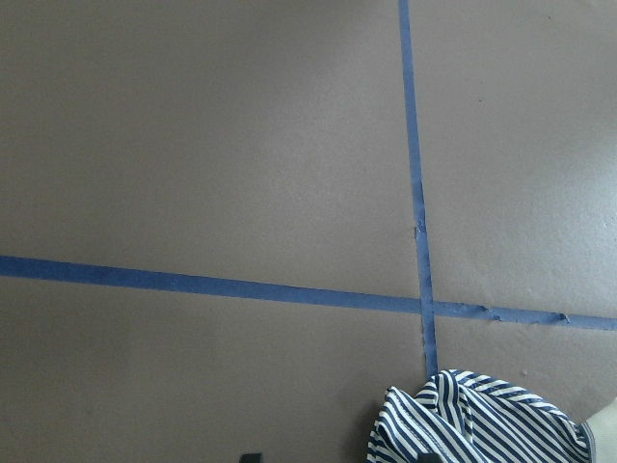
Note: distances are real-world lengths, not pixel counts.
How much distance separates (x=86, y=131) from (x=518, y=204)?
0.324 meters

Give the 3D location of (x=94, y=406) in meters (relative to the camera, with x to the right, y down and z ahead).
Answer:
(-0.105, 0.084, 0.219)

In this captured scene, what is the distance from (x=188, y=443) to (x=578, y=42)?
0.536 meters

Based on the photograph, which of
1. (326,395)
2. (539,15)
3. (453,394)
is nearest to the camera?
(326,395)

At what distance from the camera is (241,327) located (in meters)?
0.256

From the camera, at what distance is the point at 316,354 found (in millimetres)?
268

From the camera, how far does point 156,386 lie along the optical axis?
231mm

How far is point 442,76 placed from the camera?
0.384 m

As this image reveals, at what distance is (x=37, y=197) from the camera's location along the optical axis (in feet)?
0.777

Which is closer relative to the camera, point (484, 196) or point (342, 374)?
point (342, 374)

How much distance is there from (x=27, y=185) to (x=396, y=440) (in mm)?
240

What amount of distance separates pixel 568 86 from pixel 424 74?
18.1cm

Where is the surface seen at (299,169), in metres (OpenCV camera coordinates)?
(-0.006, -0.044, 0.302)

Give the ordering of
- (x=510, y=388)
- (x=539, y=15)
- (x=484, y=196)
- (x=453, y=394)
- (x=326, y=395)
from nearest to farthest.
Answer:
(x=326, y=395) → (x=453, y=394) → (x=510, y=388) → (x=484, y=196) → (x=539, y=15)

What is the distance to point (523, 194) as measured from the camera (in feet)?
1.240

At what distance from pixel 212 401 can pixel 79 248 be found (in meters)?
0.108

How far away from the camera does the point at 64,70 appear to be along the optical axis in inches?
10.33

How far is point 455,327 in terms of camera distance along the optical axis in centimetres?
31.1

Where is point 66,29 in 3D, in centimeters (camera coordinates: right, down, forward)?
(-14.7, -12.4, 27.1)

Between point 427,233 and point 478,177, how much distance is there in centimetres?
7.8

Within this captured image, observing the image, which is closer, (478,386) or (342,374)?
(342,374)

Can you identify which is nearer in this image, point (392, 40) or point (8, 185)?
point (8, 185)

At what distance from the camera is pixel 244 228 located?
275 millimetres
